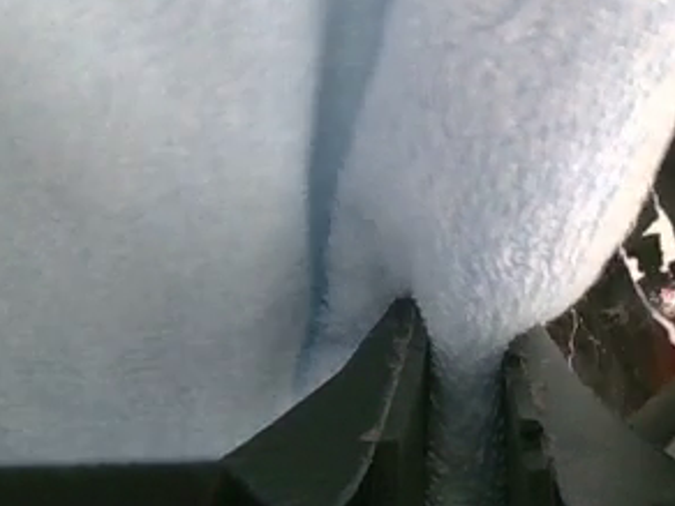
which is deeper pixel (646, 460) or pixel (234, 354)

Pixel (234, 354).

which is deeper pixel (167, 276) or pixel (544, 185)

Pixel (167, 276).

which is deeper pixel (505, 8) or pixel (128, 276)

Pixel (128, 276).

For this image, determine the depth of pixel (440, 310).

12.8 centimetres.

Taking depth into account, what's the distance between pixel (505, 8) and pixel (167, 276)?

6.6 centimetres.

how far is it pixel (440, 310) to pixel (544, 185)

2.3 centimetres.

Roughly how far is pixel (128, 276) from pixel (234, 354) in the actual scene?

2.3 centimetres.

